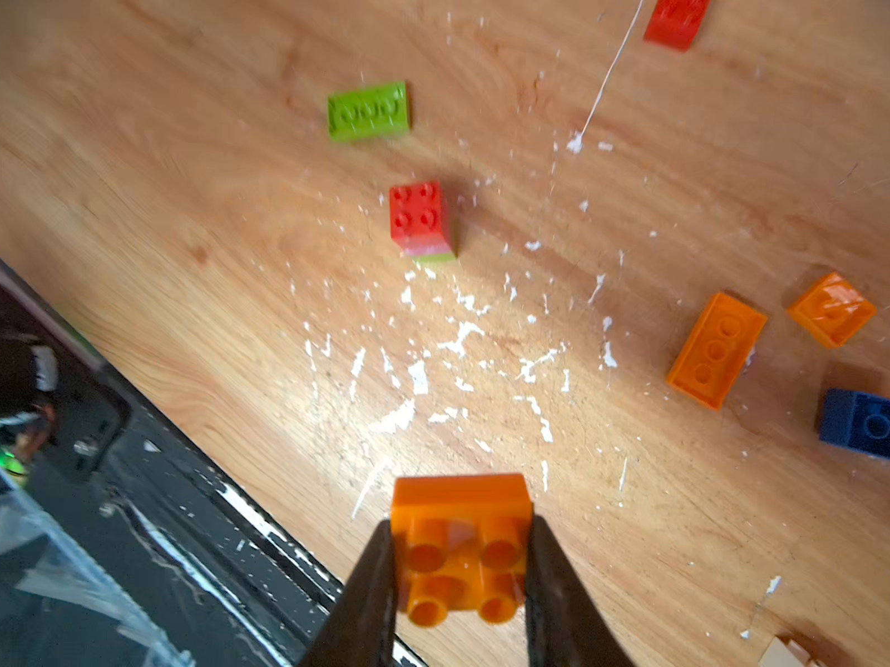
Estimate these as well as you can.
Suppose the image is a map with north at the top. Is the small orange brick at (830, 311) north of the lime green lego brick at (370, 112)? no
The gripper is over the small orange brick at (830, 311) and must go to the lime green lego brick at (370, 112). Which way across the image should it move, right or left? left
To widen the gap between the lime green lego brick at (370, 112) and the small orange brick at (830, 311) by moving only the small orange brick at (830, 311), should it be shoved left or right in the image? right
